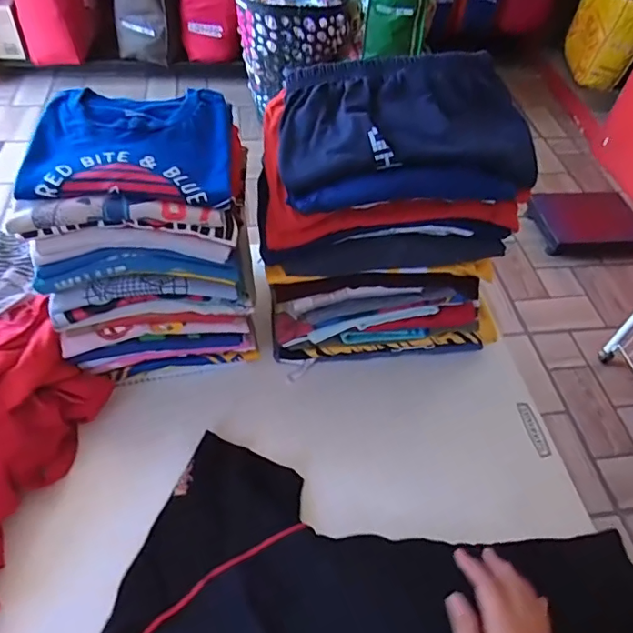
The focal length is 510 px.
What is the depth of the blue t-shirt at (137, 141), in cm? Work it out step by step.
Edges: (24, 155), (233, 163)
Physical size ≈ 20.6 cm
Apparent size = √((233 − 24)² + (163 − 155)²) = 209 px
Distance = focal length × physical size ÷ apparent size = 510 × 20.6 ÷ 209 = 50.3 cm
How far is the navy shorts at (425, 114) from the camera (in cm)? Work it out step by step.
Edges: (279, 133), (530, 130)
Physical size ≈ 25.1 cm
Apparent size = √((530 − 279)² + (133 − 130)²) = 251 px
Distance = focal length × physical size ÷ apparent size = 510 × 25.1 ÷ 251 = 51.0 cm
